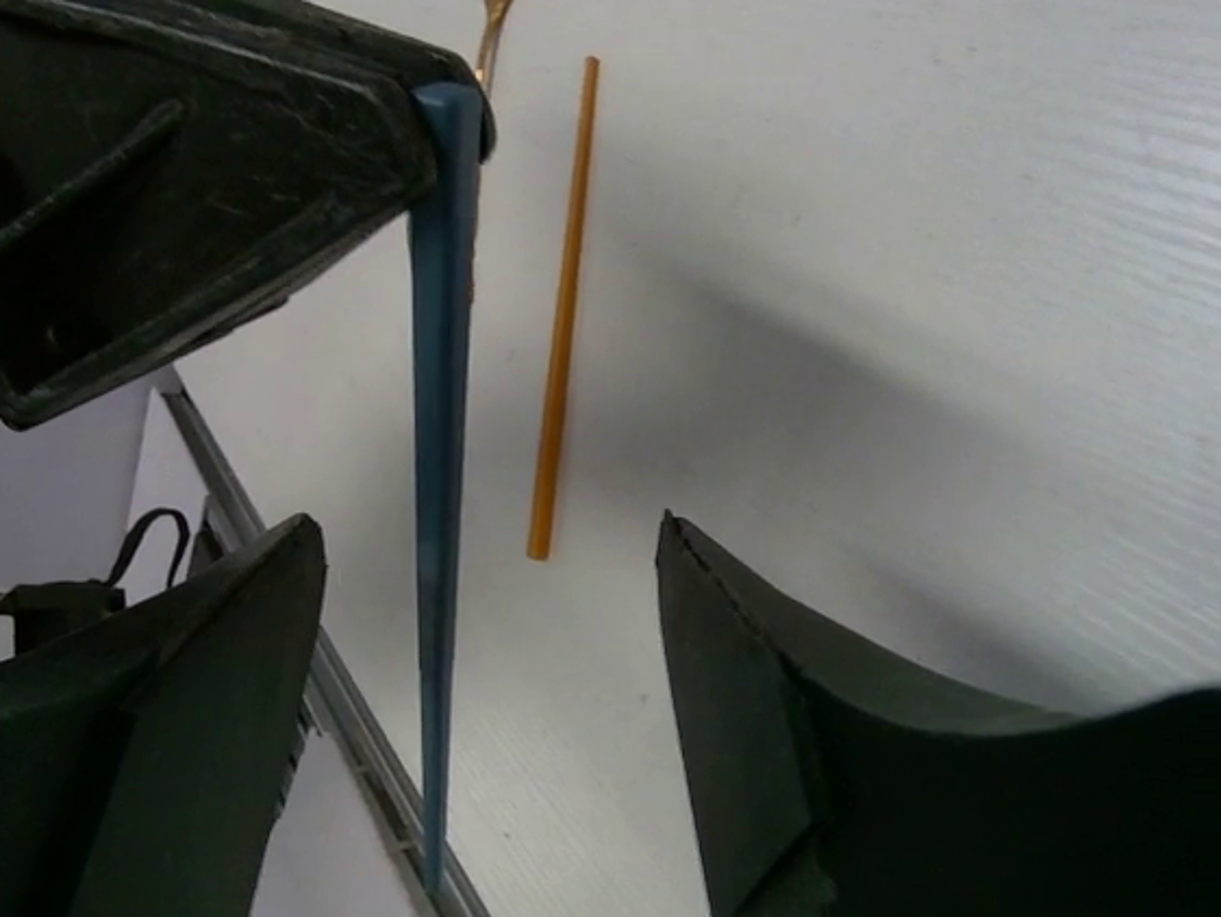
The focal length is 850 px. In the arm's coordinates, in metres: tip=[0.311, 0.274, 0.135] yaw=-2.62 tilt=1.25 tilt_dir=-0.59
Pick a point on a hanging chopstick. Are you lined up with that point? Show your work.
Hanging chopstick: pixel (439, 448)
Spot straight below the gripper: (866, 541)
Offset right in the image ≈ 0.018 m, ignoring height (the point only appears left of the landing spot because of the viewpoint)
Offset up in the image ≈ 0.011 m
Image right, in the arm's axes = (cos(yaw), sin(yaw)) = (cos(-2.62), sin(-2.62)) = (-0.867, -0.498)
Image up, in the arm's axes = (-sin(yaw), cos(yaw)) = (0.498, -0.867)
Move = offset right · image right + offset up · image up = 0.018 · (-0.867, -0.498) + 0.011 · (0.498, -0.867) = (-0.010, -0.019) m
Target = tip + move = (0.311, 0.274) + (-0.010, -0.019) = (0.301, 0.255) m
Length of the move = √((-0.010)² + (-0.019)²) = 0.021 m
Lined up (within 0.02 m)? 0.021 ≥ 0.02, so no
